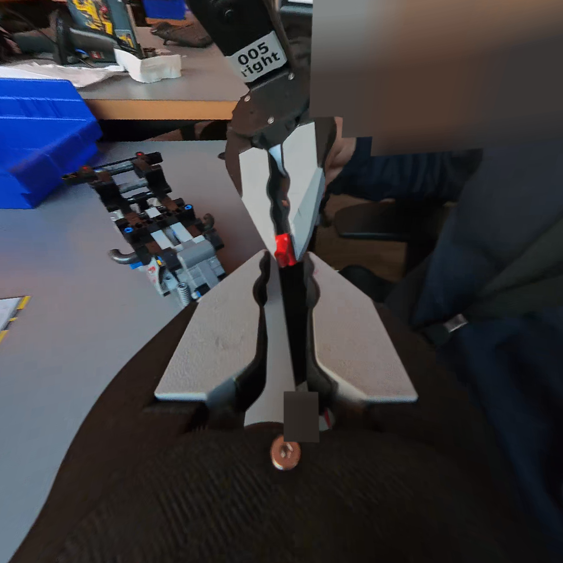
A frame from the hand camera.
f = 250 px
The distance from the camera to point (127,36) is 60.6 centimeters.
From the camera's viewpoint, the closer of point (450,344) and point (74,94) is point (450,344).
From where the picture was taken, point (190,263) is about 16.5 centimeters away.
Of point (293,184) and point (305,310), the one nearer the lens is point (293,184).
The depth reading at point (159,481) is 4.7 centimeters.
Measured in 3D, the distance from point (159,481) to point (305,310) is 21.4 centimeters.
